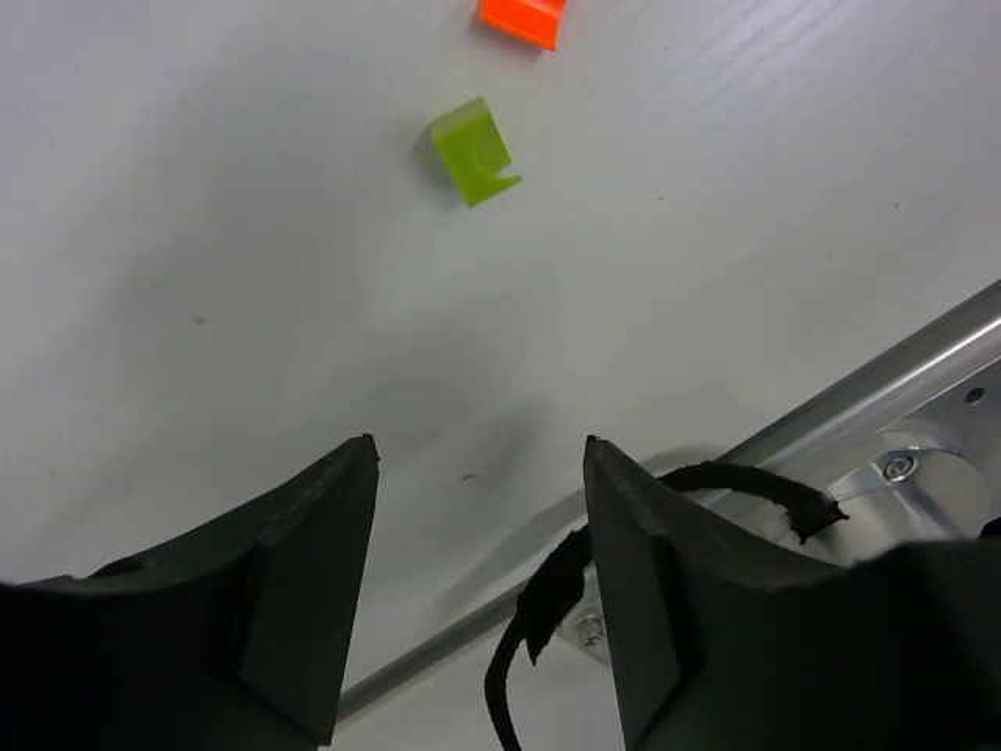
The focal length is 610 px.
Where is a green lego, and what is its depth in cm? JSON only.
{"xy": [466, 140], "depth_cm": 12.2}
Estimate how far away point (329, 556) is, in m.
0.11
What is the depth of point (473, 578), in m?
0.22
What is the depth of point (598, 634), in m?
0.22
